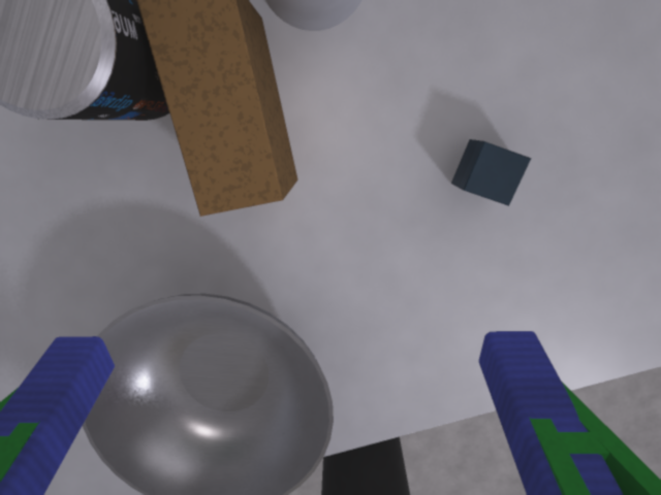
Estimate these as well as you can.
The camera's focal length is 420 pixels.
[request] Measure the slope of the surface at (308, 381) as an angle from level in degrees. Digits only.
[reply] 48
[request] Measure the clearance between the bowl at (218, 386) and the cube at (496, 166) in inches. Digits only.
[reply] 5.7
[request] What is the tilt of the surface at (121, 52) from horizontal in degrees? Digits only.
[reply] 90
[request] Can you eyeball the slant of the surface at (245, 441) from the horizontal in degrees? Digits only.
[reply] 38
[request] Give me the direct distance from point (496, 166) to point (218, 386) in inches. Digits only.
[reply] 10.8
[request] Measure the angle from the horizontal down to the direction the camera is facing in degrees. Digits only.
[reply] 73
